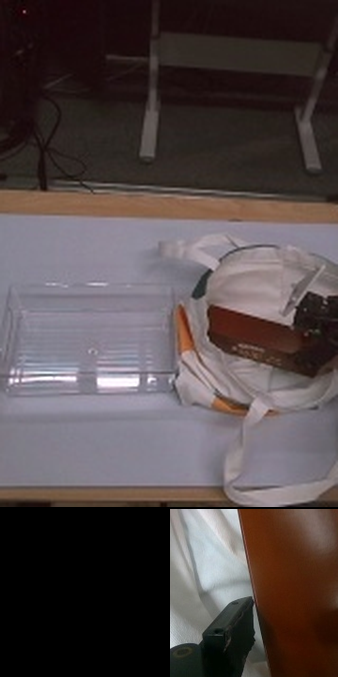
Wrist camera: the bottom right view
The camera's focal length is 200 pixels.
how far the glossy brown box at (299, 584) from the surface at (173, 608)
Report lengths in mm.
Answer: 76 millimetres
How far does the glossy brown box at (299, 584) lie from the point of view of this shot in mm?
Answer: 107 millimetres
Looking at this photo, is the surface at (285, 605) or the surface at (173, 608) farther from where the picture was taken?
Answer: the surface at (173, 608)
How far into the scene is the surface at (280, 534), counting from the camera in mm?
Answer: 107 millimetres
